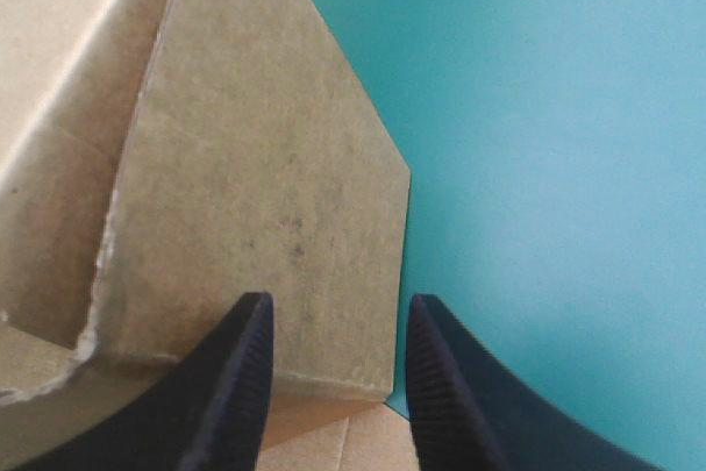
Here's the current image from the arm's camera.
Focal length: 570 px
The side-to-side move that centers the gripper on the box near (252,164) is 2.0 centimetres to the left.
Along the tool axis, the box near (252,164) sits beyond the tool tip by 2.5 centimetres.
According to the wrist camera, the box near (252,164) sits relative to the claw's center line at 3.0 centimetres up.
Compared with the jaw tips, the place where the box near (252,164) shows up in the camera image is higher.
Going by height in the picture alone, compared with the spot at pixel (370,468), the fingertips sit higher.
